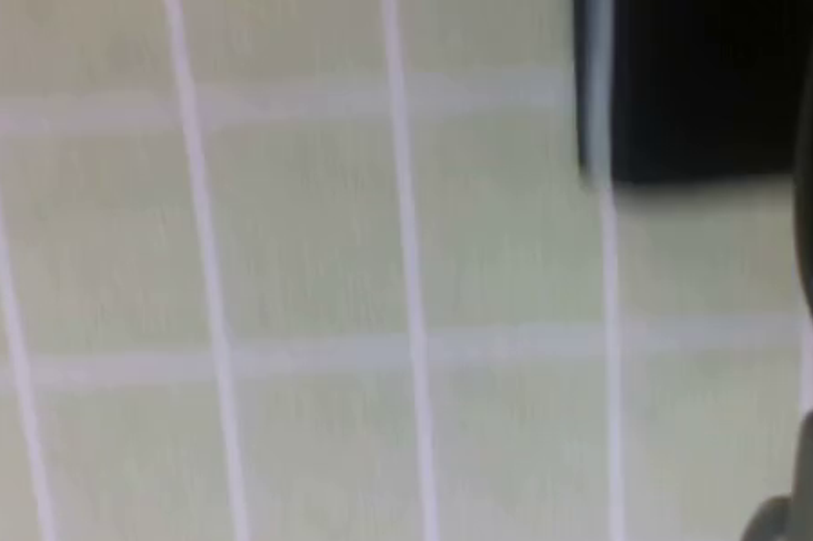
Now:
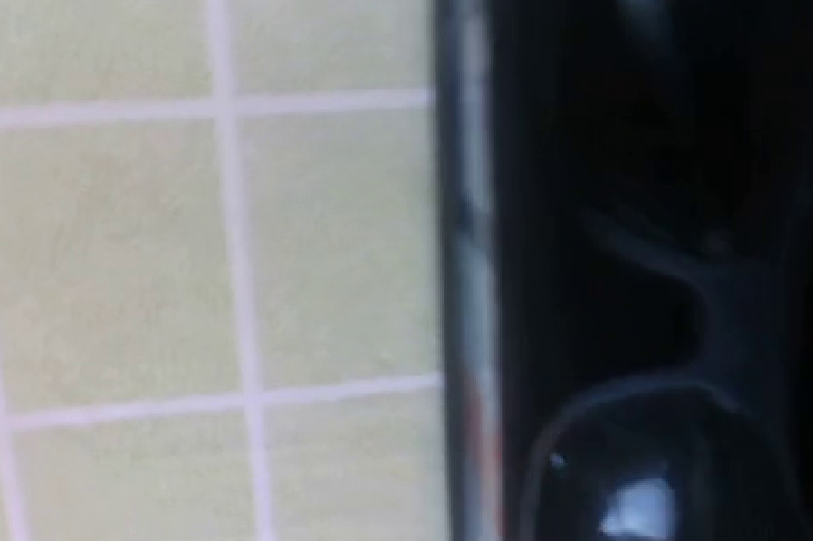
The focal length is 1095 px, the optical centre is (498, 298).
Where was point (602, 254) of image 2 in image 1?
out of view
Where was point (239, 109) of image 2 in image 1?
out of view
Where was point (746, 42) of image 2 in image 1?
out of view
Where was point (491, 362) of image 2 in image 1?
out of view
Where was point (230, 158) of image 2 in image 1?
out of view
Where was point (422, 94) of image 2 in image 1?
out of view
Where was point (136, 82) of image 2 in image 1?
out of view
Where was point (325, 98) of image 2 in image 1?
out of view
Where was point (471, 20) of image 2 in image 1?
out of view
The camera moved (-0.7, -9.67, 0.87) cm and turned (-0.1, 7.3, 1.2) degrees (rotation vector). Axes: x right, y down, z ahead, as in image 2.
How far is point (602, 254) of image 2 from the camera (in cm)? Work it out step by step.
Match in image 1: out of view, so can't triangulate
Depth ≈ 17.1 cm
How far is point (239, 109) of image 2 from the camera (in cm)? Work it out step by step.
Match in image 1: out of view, so can't triangulate
Depth ≈ 16.4 cm
